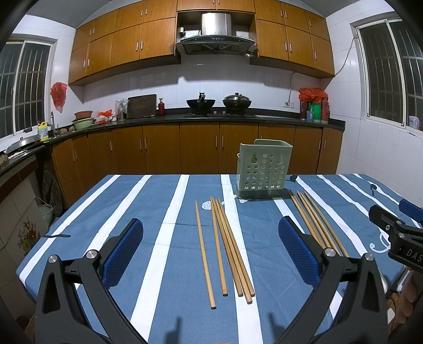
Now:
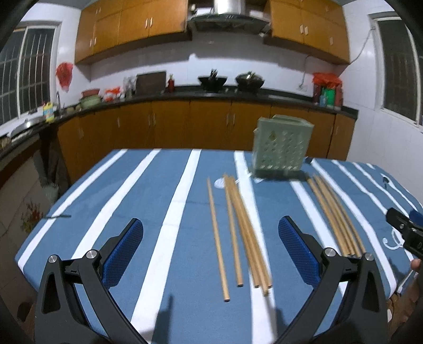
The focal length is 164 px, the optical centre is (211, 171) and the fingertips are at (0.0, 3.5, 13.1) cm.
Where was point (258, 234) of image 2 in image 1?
[242, 250]
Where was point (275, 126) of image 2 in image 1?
[256, 149]
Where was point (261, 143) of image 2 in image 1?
[244, 167]
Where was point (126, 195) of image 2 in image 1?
[121, 218]
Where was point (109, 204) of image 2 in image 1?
[106, 226]
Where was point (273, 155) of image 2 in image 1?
[256, 177]
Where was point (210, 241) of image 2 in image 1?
[198, 258]
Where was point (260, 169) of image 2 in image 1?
[244, 191]
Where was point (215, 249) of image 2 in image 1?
[202, 265]
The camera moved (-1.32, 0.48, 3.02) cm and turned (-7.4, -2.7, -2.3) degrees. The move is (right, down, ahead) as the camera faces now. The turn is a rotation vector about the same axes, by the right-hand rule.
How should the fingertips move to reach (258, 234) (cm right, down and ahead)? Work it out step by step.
Match in image 1: (242, 250)
Lens distortion: too large to triangulate
Depth ≈ 23.0 cm
Right of the camera ≈ 7.3 cm
Down from the camera ≈ 9.6 cm
From the fingertips = (right, down, depth) - fingertips = (7.3, 9.6, 23.0) - (0.0, 3.5, 13.1) = (7.3, 6.1, 9.9) cm
Between the fingers? no
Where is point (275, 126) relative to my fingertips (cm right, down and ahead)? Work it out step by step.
Match in image 1: (256, 149)
Lens distortion: small
With the camera's turn undone = (256, 149) rotated by (7.4, 2.7, 2.3) degrees = (267, 129)
Shift in x = 267 - 275 = -8 px, too small to triangulate
Depth ≈ 30.8 cm
Right of the camera ≈ 13.2 cm
Down from the camera ≈ -9.4 cm
From the fingertips = (right, down, depth) - fingertips = (13.2, -9.4, 30.8) - (0.0, 3.5, 13.1) = (13.2, -12.9, 17.7) cm
Between the fingers? no
